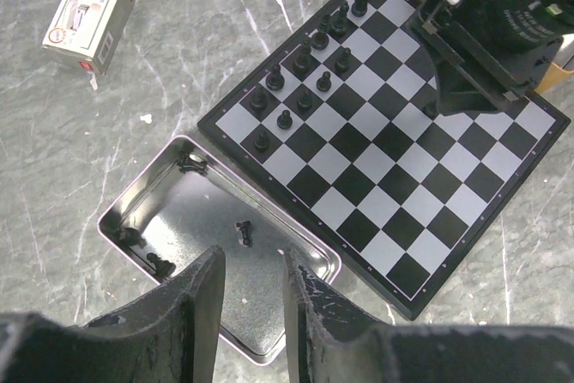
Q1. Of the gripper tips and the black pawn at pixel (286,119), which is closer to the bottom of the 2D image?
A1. The gripper tips

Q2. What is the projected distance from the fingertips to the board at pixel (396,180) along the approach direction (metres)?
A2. 0.176 metres

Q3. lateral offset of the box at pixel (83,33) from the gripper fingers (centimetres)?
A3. 18.4 centimetres left

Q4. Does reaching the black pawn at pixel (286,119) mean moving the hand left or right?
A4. Right

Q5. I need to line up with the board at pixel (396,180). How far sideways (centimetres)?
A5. 13.3 centimetres right

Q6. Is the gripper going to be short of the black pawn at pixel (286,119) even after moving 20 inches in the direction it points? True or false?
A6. False

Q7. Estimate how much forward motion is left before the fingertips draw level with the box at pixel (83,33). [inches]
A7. 11.4 inches

